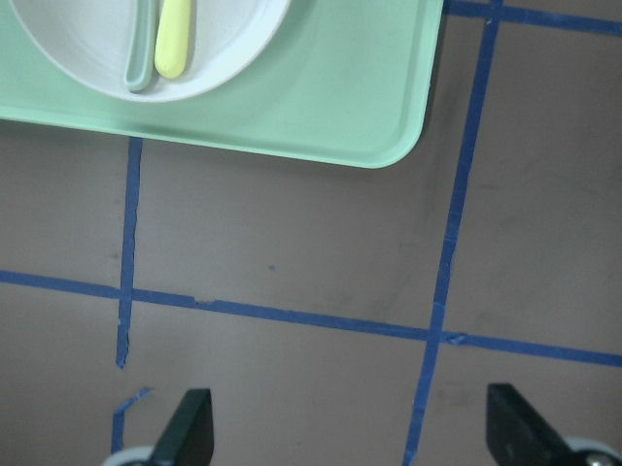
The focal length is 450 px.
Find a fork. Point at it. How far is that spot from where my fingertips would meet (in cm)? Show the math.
Where the fingertips would meet: pixel (346, 396), depth: about 16.0 cm
Fork: pixel (176, 40), depth: about 30.4 cm
Forward = object depth - fingertip depth = 30.4 - 16.0 = 14.4 cm
Right of the fingertips: about -10.4 cm
Down from the fingertips: about -18.9 cm
Total distance = sqrt(forward^2 + right^2 + down^2) = sqrt(14.4^2 + (-10.4)^2 + (-18.9)^2) = 25.9 cm
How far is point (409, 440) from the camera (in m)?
0.369
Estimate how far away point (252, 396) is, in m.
0.367
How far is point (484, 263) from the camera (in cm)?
34.0
